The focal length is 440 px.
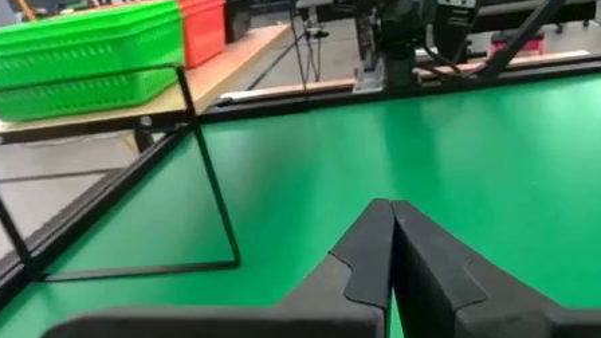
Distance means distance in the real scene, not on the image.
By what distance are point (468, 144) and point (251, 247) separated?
0.29m

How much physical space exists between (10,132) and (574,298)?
0.45m

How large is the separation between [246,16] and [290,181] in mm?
264

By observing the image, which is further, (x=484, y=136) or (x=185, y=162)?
(x=185, y=162)

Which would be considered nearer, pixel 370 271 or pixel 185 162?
pixel 370 271

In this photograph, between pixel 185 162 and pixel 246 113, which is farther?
pixel 246 113

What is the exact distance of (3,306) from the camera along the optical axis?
1.407ft

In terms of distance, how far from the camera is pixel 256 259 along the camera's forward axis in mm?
410

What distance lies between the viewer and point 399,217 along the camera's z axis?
91 millimetres

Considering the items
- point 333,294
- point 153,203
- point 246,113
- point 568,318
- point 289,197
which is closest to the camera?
point 568,318

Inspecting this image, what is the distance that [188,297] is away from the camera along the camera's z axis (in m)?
0.39

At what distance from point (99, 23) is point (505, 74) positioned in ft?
1.97

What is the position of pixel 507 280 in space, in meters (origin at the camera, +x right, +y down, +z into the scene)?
(0.031, 0.017, 0.063)

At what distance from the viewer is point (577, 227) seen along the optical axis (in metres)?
0.34

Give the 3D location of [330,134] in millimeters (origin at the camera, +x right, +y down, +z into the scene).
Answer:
(46, -51, 641)

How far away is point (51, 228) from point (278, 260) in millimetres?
274

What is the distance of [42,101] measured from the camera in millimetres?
369

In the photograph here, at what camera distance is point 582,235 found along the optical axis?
33.6 cm

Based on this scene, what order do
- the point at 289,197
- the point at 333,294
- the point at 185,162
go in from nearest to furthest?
1. the point at 333,294
2. the point at 289,197
3. the point at 185,162

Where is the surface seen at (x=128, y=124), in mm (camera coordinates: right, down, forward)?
(-134, -36, 356)

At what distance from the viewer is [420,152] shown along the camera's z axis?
0.53 meters

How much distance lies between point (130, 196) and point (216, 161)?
0.12m

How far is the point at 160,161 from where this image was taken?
68.9cm
